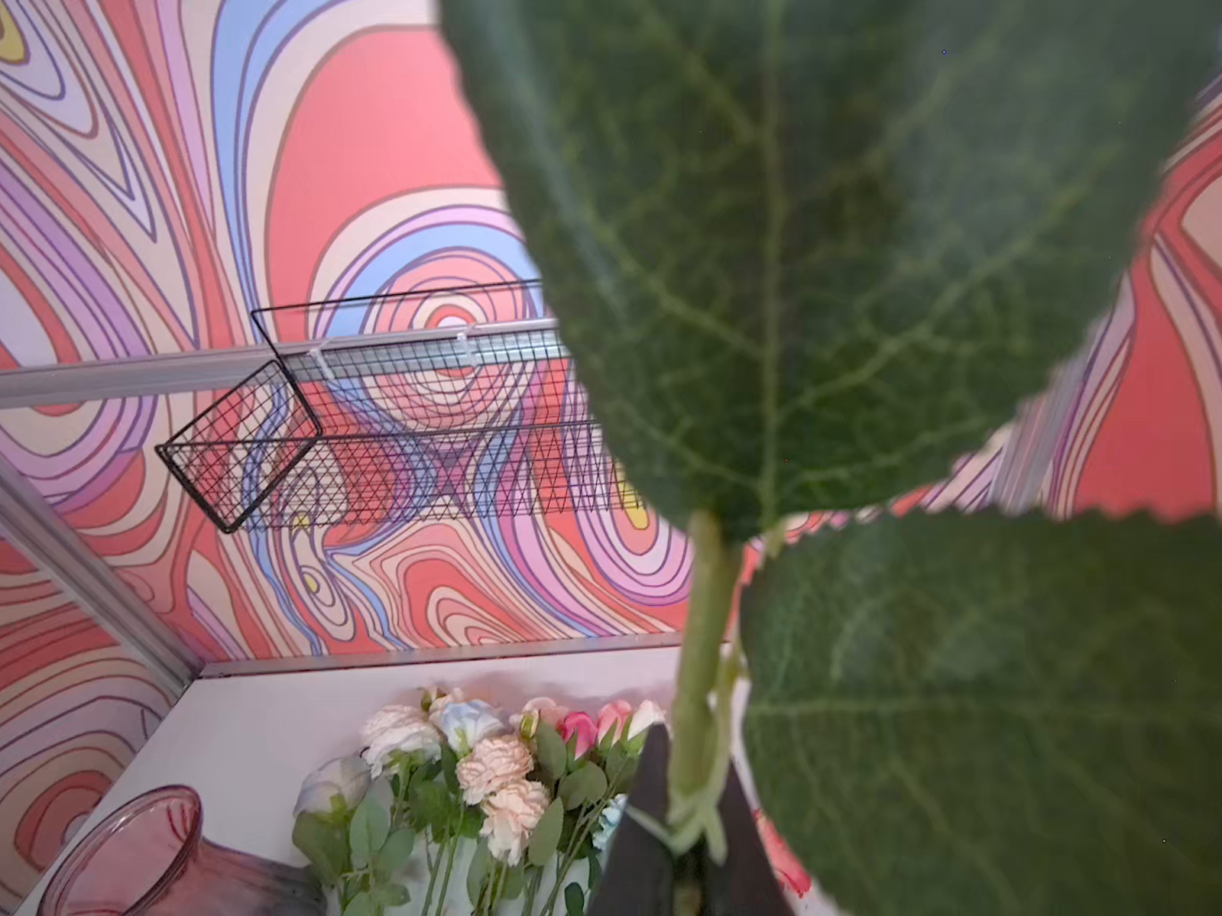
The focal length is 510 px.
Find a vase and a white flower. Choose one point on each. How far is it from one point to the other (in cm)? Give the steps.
Vase: pixel (143, 867), depth ≈ 41.7 cm
White flower: pixel (515, 807), depth ≈ 53.2 cm
Difference in the image plane ≈ 27.0 cm
Depth difference = 53.2 - 41.7 = 11.5 cm
Total distance = √(difference in the image plane² + depth difference²) = √(27.0² + 11.5²) = 29.3 cm
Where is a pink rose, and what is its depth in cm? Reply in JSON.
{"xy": [576, 727], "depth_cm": 61.6}
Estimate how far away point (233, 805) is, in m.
0.63
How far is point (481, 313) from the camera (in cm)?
53.6
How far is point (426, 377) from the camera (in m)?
0.57
